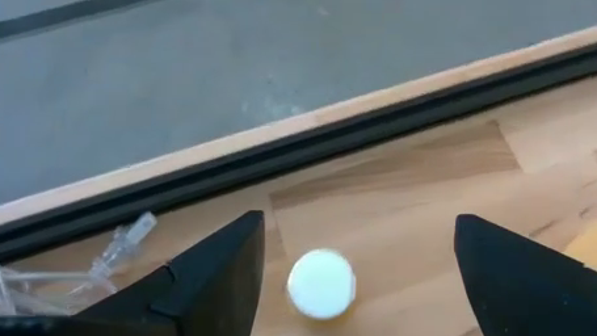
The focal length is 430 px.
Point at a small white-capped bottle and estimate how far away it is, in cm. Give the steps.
Pixel: (322, 284)
Edge pixels: (320, 248), (320, 319)
Apparent size = 319 - 248 = 71 px
Physical size ~ 2.7 cm
Distance = focal length * physical size / apparent size = 430 * 2.7 / 71 = 16.4 cm
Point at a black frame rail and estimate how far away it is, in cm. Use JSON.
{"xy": [332, 139], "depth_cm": 28.6}
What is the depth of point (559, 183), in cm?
29.0
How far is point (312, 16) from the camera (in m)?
1.43
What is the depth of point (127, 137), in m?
1.25
